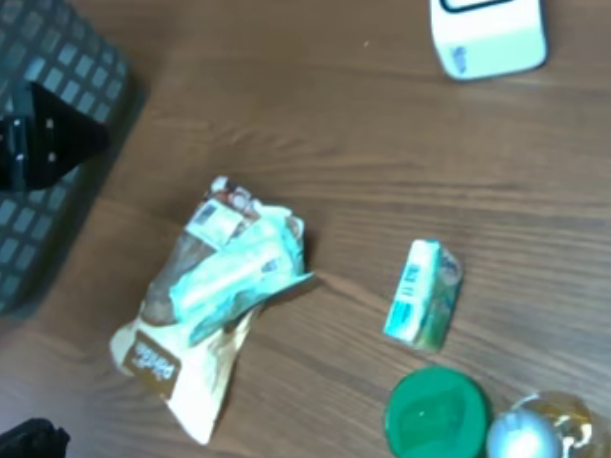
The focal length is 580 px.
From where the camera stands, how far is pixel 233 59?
70.0cm

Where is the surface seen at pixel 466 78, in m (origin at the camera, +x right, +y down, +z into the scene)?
(0.147, -0.136, 0.512)

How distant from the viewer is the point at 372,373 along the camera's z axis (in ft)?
1.508

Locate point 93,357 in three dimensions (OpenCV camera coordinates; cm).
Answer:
(-22.0, 13.6, 62.9)

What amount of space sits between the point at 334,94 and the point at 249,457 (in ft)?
1.165

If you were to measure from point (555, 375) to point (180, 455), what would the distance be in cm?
33.4

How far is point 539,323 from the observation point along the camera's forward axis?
40.5 centimetres

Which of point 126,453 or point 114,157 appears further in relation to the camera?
point 114,157

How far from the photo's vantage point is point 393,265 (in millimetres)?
486

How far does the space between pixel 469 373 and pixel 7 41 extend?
53.1 centimetres

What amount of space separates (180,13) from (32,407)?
1.696 ft

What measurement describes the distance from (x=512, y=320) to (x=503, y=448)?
0.635 feet

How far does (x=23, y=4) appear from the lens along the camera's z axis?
59.8 cm

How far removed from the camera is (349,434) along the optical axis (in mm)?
451

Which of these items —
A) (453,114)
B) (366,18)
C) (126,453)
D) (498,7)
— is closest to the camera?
(498,7)

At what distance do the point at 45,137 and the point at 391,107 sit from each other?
30.6 centimetres

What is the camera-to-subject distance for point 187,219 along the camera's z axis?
2.087 feet

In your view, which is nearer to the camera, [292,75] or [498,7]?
[498,7]

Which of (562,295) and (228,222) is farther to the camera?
(228,222)

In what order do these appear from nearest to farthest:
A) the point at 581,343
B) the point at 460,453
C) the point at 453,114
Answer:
the point at 460,453 → the point at 581,343 → the point at 453,114

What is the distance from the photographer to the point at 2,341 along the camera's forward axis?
718 mm

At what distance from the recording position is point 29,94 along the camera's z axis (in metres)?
0.368

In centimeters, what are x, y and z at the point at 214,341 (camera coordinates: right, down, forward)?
(-7.8, 9.9, 51.7)
